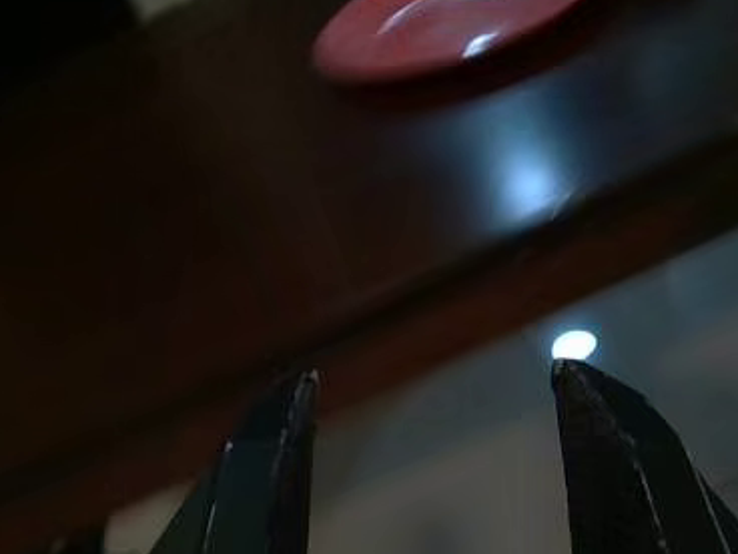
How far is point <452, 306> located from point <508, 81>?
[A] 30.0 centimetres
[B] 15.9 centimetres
[B] 15.9 centimetres
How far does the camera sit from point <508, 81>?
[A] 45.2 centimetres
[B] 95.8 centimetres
[A] 45.2 centimetres
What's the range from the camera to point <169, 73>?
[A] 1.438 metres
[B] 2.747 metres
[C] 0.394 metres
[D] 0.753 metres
[D] 0.753 metres
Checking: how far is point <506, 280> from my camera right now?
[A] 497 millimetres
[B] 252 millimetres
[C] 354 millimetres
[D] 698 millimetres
[C] 354 millimetres
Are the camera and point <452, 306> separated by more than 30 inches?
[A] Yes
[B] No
[B] No
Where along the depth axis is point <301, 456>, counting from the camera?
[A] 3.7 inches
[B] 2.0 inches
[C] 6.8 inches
[A] 3.7 inches
